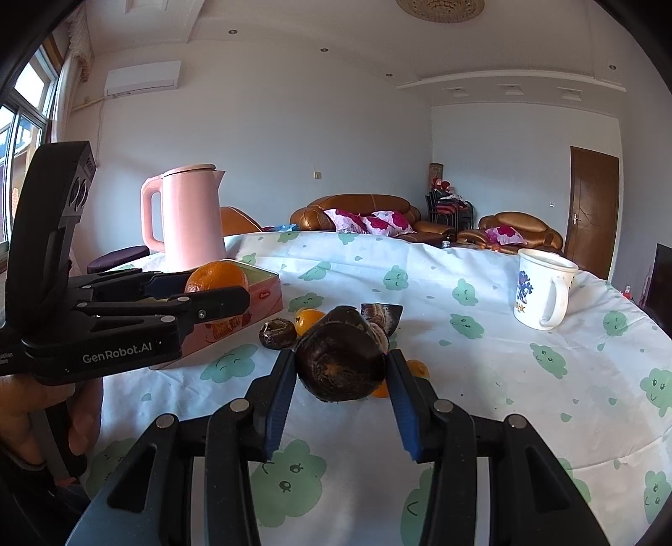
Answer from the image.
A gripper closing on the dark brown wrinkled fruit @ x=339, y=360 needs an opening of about 3.9 cm.
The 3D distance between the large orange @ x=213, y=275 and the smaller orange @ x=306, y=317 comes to 12.1 cm.
